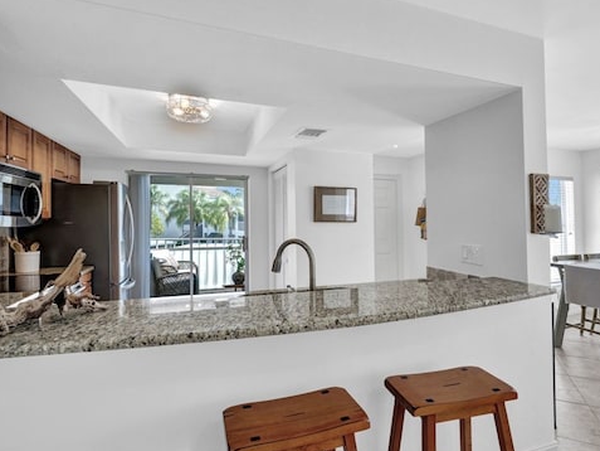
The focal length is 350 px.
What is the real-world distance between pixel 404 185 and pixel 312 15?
12.8 ft

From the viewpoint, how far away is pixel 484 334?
5.57ft

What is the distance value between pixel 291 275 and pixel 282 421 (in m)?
2.80

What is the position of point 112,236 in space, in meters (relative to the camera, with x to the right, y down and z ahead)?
(-1.78, 0.11, 3.47)

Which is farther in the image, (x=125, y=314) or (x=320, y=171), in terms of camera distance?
(x=320, y=171)

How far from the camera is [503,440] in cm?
127

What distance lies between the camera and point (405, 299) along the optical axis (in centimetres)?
144

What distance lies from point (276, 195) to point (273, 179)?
24cm

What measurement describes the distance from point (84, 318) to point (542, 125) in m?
2.34

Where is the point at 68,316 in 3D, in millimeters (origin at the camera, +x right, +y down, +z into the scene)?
(-791, 315, 1251)

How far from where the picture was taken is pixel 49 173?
10.9 ft

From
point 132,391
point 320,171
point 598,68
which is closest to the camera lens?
point 132,391

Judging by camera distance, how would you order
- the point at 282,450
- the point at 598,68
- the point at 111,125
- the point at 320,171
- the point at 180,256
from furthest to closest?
the point at 180,256, the point at 320,171, the point at 111,125, the point at 598,68, the point at 282,450

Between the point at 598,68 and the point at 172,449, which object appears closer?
the point at 172,449

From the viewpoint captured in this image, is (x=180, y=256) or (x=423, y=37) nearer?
(x=423, y=37)

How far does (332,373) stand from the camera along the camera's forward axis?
4.69 feet

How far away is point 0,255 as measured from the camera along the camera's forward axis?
3.02 metres

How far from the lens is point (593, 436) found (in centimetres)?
205

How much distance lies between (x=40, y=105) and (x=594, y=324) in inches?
217

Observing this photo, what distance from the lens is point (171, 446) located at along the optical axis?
1238mm

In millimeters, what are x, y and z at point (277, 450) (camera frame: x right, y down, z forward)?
(-63, 647, 1011)

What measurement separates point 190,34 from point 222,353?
1.23 metres

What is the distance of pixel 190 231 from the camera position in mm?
4563
